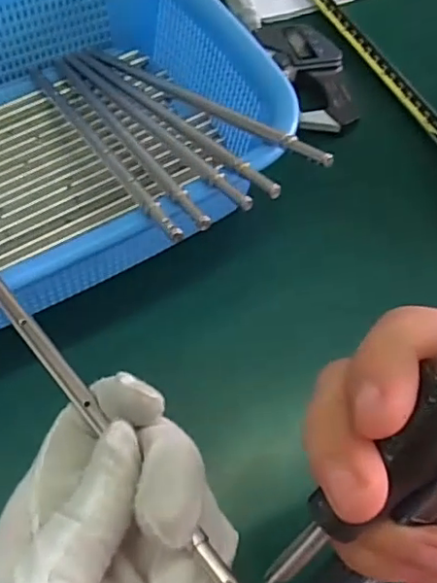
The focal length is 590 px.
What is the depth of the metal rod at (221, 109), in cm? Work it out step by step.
Edge pixels: (88, 52), (333, 162)
Physical size ≈ 15.1 cm
Apparent size = √((333 − 88)² + (162 − 52)²) = 269 px
Distance from the camera = focal length × physical size / apparent size = 590 × 15.1 / 269 = 33.1 cm
